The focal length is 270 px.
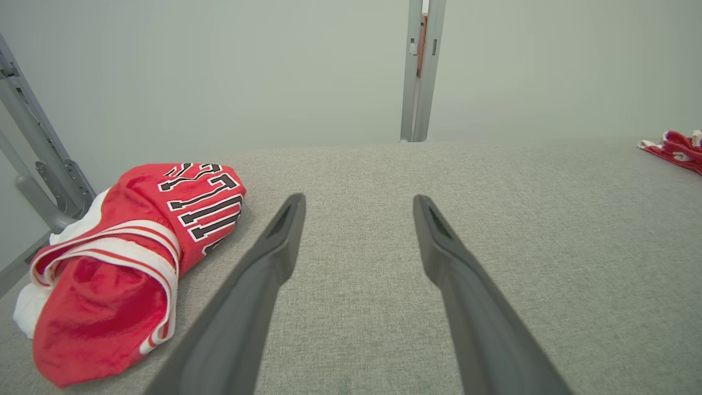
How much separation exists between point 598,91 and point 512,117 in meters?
0.241

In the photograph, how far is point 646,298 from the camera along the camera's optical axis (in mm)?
201

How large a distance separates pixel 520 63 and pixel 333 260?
0.723 m

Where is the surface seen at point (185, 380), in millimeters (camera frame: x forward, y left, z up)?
(47, 30, -35)

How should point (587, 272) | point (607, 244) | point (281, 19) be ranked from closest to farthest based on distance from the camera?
1. point (587, 272)
2. point (607, 244)
3. point (281, 19)

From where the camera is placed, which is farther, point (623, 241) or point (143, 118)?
point (143, 118)

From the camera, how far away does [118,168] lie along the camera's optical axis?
0.782 metres

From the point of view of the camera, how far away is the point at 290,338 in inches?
7.44

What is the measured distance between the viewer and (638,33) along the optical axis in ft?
2.095

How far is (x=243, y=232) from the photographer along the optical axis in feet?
0.899

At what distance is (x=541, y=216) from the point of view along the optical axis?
0.912 ft

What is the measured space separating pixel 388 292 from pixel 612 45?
892 millimetres

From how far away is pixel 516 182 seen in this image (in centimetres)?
33.3

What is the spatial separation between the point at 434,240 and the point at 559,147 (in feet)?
1.559

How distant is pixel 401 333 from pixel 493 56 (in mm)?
710

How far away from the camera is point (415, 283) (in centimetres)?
21.9

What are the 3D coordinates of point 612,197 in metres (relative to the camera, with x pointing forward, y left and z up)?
(0.303, -0.305, -0.011)

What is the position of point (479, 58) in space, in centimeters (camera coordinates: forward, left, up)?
(65.9, -31.7, 32.3)

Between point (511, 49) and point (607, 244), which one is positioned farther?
point (511, 49)

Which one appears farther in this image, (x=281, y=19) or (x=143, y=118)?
(x=143, y=118)

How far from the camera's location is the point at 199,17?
1.949 ft

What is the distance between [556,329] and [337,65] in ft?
2.143

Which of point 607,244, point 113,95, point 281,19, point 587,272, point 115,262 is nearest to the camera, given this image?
point 115,262
